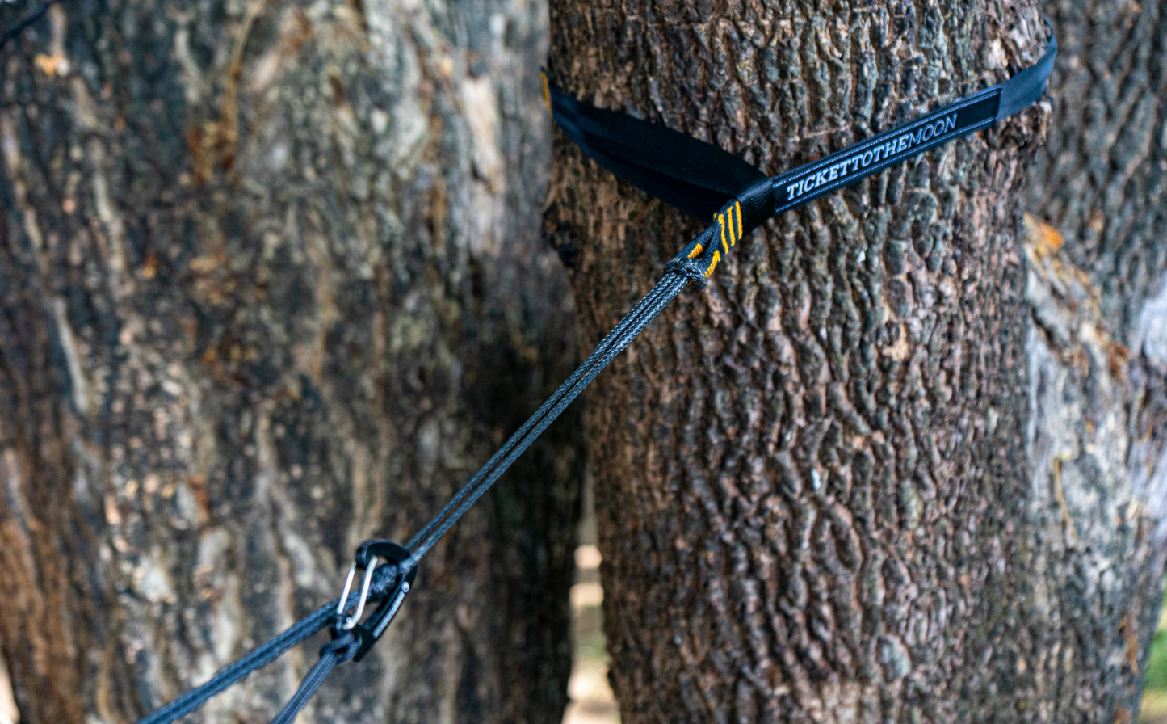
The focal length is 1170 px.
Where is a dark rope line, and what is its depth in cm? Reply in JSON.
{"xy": [544, 414], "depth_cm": 67.7}
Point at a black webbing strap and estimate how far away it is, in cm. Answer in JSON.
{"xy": [797, 187], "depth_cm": 73.3}
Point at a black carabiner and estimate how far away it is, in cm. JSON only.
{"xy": [387, 601], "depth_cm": 69.1}
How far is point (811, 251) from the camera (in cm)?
77.2
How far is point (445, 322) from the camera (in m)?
1.026
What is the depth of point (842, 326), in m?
0.786
